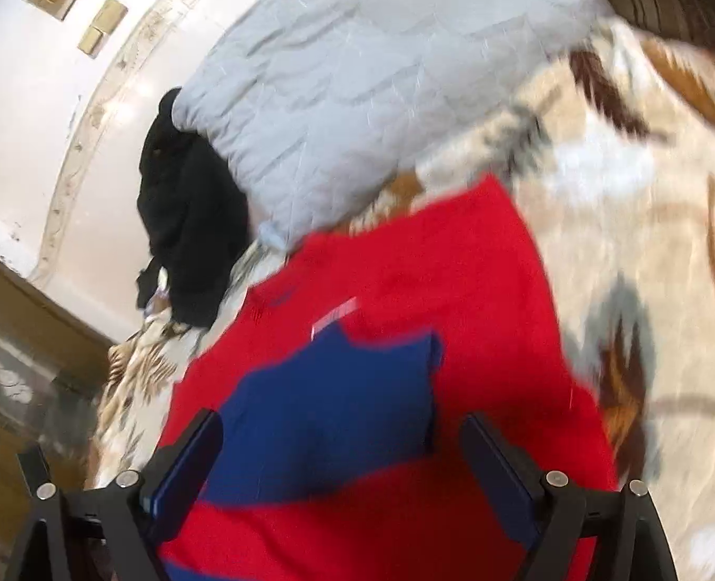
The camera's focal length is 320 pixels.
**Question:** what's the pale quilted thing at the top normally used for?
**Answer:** resting your head on

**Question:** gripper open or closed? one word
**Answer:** Open

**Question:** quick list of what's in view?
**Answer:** A red and blue garment, a grey quilted pillow, a black cloth and a patterned blanket, with the gripper fingers in front.

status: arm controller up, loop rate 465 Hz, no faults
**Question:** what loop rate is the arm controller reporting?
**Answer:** 465 Hz

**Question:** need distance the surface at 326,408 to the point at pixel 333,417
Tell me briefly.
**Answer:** About 1 cm apart.

